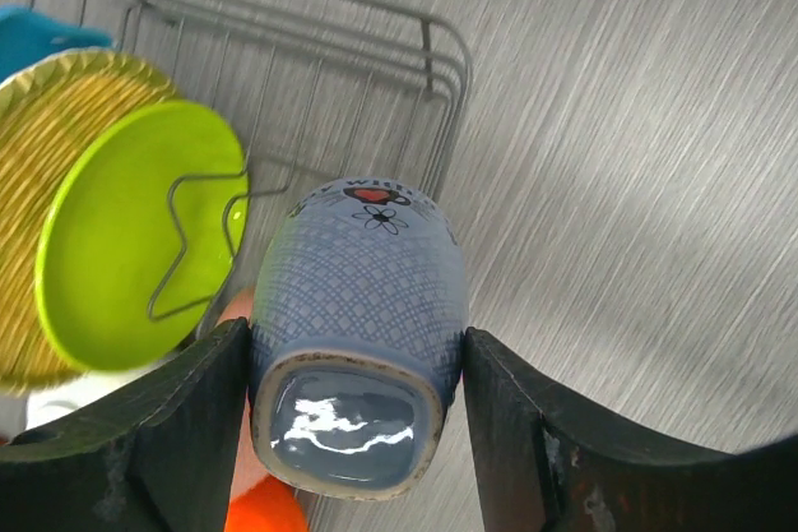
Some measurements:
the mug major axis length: 0.084 m.
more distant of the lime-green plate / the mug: The lime-green plate.
